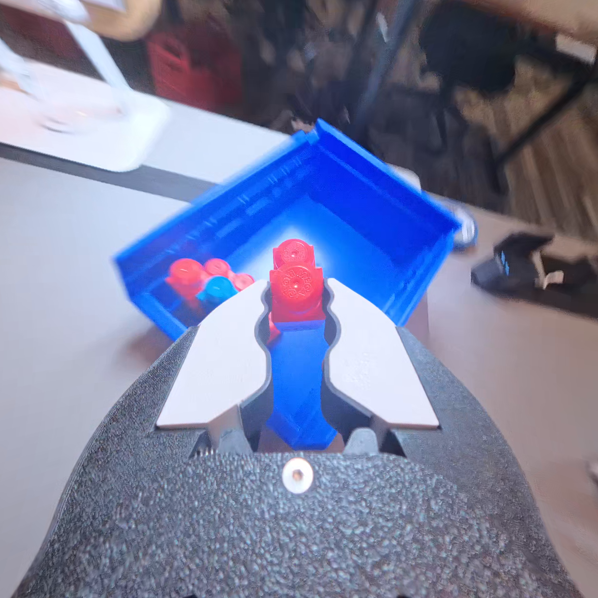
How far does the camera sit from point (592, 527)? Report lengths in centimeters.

32.3 cm

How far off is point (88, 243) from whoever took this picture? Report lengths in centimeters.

30.1 cm

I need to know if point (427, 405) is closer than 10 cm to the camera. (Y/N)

Y

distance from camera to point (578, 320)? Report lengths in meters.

0.454 m

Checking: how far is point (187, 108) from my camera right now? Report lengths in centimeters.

41.9 cm

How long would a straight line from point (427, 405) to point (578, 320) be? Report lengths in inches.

23.8 in

